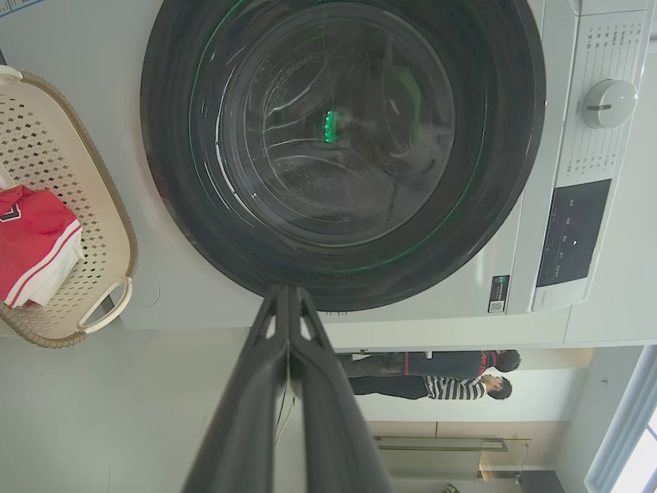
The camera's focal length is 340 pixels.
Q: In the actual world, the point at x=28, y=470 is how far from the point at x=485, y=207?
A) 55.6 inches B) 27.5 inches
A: B
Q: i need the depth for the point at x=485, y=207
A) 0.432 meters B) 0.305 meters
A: A
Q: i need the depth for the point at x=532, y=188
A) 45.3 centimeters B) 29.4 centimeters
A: A
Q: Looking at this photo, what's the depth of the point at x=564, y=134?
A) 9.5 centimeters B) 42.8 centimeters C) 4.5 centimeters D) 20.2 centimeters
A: B
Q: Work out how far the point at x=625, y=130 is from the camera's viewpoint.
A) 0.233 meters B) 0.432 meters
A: B
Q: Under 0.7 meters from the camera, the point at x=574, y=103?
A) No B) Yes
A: B
